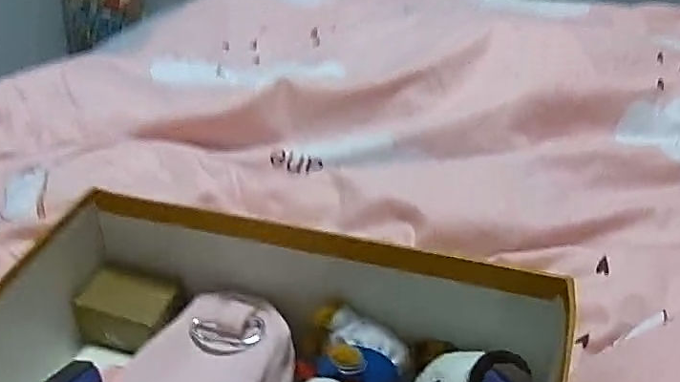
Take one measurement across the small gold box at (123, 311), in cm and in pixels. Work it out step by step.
True size ≈ 5.0 cm
Edges: (114, 348), (134, 272)
Size in the image = √((134 - 114)² + (348 - 272)²) = 79 px
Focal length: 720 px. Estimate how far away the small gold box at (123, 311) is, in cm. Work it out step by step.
Depth = focal length × true size / size in the image = 720 × 5.0 / 79 = 45.6 cm
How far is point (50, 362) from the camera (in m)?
0.42
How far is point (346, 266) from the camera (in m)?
0.40
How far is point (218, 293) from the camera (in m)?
0.44
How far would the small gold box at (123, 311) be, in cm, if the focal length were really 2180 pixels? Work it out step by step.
Depth = focal length × true size / size in the image = 2180 × 5.0 / 79 = 138.0 cm
